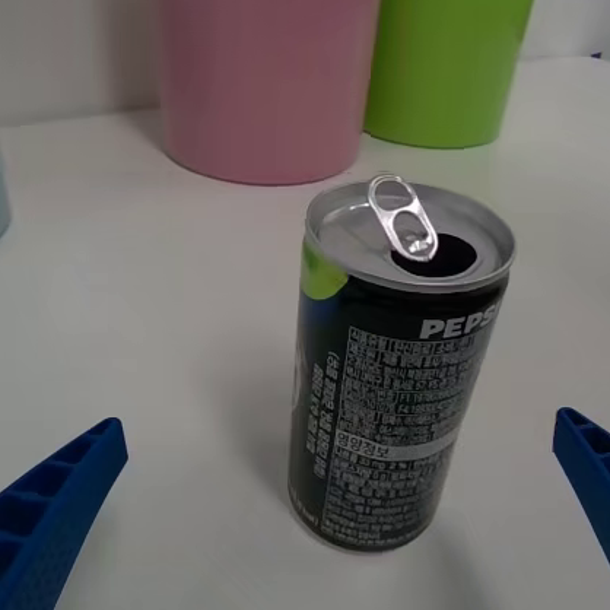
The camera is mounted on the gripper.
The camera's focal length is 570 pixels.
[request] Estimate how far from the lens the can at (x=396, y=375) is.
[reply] about 13.7cm
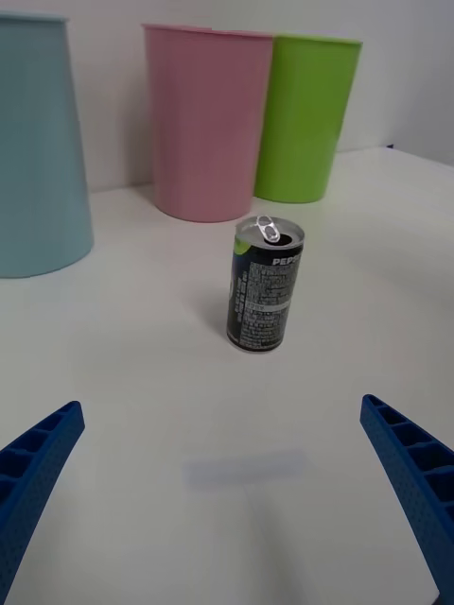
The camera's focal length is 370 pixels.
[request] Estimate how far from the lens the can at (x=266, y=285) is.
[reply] about 27.9cm
